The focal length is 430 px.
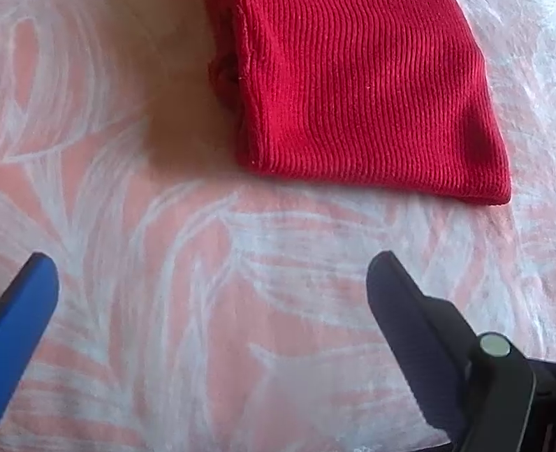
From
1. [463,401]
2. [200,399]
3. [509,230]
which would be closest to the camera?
[463,401]

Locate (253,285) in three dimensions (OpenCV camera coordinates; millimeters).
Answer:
(-8, 20, 142)

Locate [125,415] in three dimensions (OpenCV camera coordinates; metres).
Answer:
(-0.043, 0.060, 0.117)

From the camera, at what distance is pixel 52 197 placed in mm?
129

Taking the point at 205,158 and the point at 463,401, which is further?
the point at 205,158

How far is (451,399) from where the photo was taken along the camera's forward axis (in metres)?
0.078

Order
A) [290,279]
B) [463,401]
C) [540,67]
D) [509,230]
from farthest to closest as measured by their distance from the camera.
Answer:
1. [540,67]
2. [509,230]
3. [290,279]
4. [463,401]

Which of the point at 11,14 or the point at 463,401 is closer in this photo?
the point at 463,401

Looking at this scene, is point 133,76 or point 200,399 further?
point 133,76

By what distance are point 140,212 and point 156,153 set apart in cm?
2.3

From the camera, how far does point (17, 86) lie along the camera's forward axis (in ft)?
0.447

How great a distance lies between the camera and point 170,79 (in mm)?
158

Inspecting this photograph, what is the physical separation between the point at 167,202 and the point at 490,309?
0.464ft

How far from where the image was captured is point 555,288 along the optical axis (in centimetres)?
18.8

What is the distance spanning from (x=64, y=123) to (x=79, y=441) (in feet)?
0.361

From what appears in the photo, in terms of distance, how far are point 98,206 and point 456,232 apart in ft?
0.473

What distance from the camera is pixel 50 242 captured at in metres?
0.125

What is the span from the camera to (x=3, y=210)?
4.80 inches

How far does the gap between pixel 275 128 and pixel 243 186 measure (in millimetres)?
24

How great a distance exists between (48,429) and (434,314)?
11.1 centimetres

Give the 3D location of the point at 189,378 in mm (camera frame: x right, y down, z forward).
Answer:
(-26, 48, 127)

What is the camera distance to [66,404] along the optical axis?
111mm

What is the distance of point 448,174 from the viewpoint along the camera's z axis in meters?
0.173
